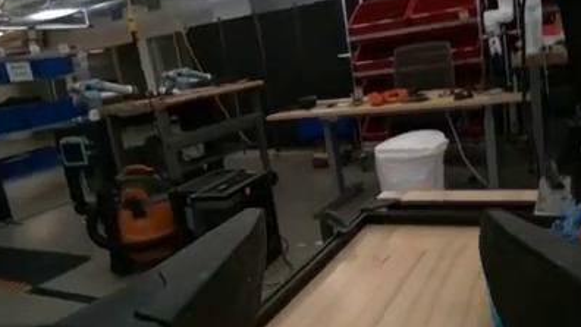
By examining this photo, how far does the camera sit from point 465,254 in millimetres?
666

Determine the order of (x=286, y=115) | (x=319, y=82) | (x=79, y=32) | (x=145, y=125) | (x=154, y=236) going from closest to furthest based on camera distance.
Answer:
1. (x=154, y=236)
2. (x=286, y=115)
3. (x=145, y=125)
4. (x=319, y=82)
5. (x=79, y=32)

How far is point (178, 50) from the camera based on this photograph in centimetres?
519.0

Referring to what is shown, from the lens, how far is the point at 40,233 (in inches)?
164.87

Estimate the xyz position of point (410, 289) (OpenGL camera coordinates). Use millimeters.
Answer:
(155, -163, -604)

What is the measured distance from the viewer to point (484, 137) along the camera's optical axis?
2.942 m

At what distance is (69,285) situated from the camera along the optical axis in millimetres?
3019

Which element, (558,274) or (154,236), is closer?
(558,274)

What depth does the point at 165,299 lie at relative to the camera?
68 mm

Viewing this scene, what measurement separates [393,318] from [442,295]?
0.072 m

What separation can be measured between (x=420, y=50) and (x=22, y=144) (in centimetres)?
403.8

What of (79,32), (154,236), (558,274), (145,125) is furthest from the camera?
(79,32)

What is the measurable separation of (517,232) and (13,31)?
6081mm

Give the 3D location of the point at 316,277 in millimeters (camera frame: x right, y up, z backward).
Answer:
(39, -165, -691)

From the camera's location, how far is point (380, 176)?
2.525 meters

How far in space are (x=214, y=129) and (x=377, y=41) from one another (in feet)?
4.754

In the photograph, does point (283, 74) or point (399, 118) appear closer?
point (399, 118)

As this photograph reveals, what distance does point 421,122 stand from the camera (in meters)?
3.089

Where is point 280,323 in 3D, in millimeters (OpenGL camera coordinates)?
(-10, -196, -591)

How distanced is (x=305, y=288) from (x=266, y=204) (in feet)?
6.775

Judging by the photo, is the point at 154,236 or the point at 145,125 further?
the point at 145,125

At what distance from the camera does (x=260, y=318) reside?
1.935 ft

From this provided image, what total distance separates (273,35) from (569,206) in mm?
4351
